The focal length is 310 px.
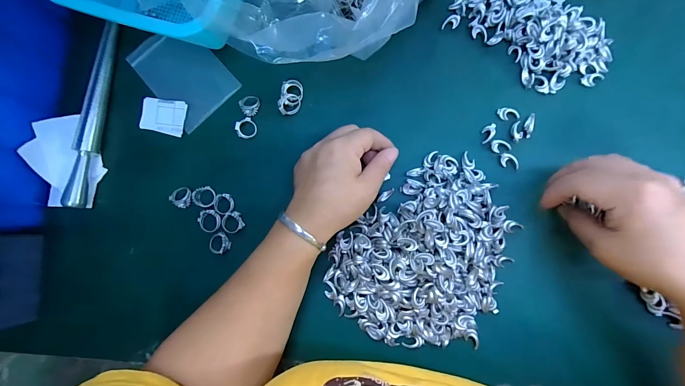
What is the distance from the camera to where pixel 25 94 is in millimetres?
316

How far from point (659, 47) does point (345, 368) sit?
41.8 centimetres

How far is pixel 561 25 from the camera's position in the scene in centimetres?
29.6

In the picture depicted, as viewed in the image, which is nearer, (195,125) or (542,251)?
(542,251)

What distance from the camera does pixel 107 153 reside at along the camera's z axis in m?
0.35

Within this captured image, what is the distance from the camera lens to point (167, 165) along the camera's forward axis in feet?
1.14

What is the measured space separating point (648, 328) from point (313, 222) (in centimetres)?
31.5

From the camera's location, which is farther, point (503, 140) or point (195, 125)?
point (195, 125)

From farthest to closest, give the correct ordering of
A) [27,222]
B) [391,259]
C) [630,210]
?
[27,222]
[391,259]
[630,210]

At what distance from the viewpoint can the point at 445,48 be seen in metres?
0.33

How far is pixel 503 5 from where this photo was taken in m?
0.31

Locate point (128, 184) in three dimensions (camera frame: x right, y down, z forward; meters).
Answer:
(-0.246, -0.010, 0.352)

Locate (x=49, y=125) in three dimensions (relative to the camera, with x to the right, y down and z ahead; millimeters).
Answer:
(-324, -75, 340)

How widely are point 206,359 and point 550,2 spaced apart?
456 mm

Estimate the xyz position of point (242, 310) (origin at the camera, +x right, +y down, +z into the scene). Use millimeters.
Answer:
(-82, 96, 253)

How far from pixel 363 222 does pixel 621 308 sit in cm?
25.0

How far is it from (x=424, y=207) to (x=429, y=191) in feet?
0.06

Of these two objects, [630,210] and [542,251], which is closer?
[630,210]

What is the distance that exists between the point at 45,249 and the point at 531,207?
1.708ft

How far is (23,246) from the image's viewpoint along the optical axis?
1.083ft

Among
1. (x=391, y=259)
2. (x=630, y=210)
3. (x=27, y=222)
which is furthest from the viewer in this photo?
(x=27, y=222)

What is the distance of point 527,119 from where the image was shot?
0.30 m

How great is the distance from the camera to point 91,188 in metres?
0.34
